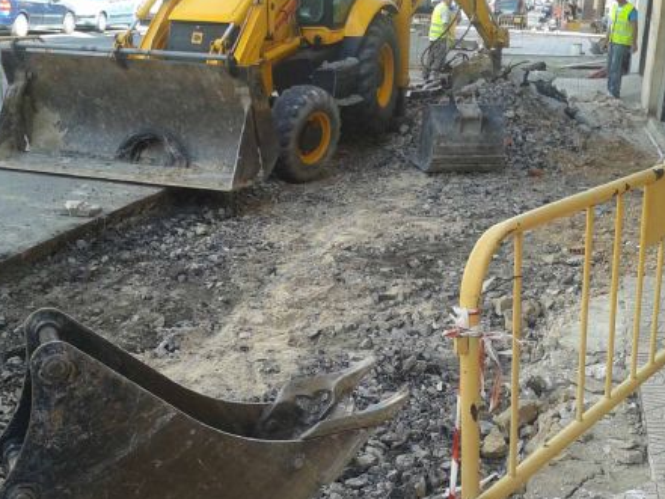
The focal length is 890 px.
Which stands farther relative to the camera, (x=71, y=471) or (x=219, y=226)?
(x=219, y=226)

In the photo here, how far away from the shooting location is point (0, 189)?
774 centimetres

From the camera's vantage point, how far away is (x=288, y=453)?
2.78m

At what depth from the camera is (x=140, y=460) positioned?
100 inches

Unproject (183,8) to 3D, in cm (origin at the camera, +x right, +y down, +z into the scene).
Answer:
(-144, -233, 855)

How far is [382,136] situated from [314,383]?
26.2ft

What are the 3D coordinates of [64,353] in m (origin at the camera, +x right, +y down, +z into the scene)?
(-0.71, 0.27, 2.39)

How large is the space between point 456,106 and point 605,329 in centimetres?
507

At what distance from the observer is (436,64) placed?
16820 mm

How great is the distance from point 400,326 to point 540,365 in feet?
3.24

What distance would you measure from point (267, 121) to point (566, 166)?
3795 millimetres

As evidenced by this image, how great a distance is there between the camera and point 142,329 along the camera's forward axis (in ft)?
18.0

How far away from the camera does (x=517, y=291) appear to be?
2.55 metres

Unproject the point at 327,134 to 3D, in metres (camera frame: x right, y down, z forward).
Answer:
(-0.05, -1.16, 8.99)

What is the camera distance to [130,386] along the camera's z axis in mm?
2492

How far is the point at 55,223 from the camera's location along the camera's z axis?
6801 mm

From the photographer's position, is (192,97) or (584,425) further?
(192,97)

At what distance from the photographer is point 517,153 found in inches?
400

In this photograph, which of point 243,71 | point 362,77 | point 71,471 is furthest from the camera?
point 362,77

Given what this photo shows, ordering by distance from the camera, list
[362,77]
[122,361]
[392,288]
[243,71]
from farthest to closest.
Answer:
[362,77] > [243,71] > [392,288] > [122,361]

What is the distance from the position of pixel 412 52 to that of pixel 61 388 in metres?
20.2

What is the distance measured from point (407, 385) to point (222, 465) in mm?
1986

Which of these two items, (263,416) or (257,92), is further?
(257,92)
